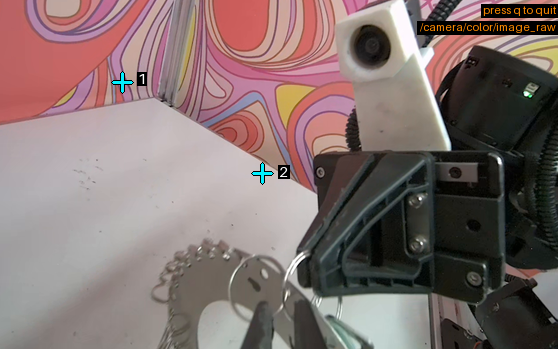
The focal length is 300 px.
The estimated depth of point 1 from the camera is 68.4 centimeters.
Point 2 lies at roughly 63.8 centimeters from the camera.
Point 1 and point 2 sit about 38.6 centimeters from each other.
